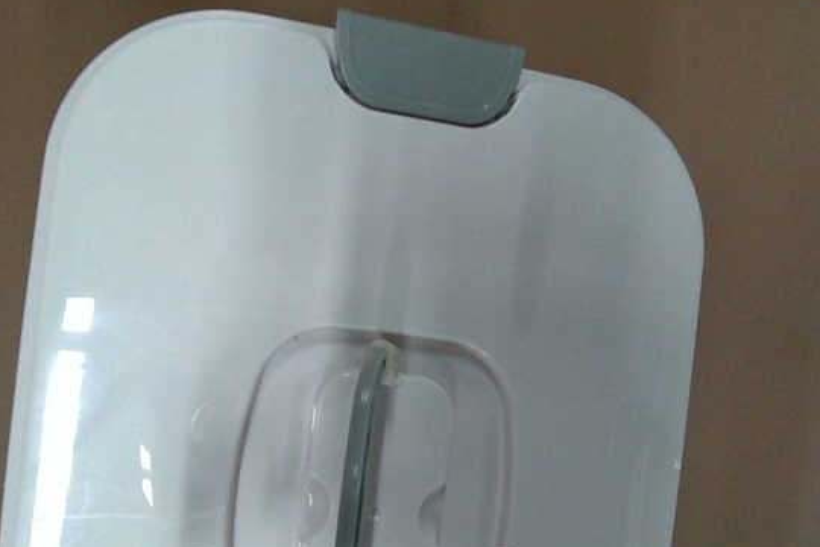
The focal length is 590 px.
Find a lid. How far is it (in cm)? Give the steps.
Pixel: (143, 240)
Edge pixels: (20, 341), (685, 416)
Apparent span = sqrt((685 - 20)^2 + (416 - 341)^2) = 669 px
Physical span ≈ 22.5 cm
Depth = focal length * physical span / apparent span = 590 * 22.5 / 669 = 19.8 cm
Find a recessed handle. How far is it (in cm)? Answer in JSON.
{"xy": [363, 515], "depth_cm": 20.4}
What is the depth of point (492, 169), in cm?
20.1
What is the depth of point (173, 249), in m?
0.184
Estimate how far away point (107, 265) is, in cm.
17.8
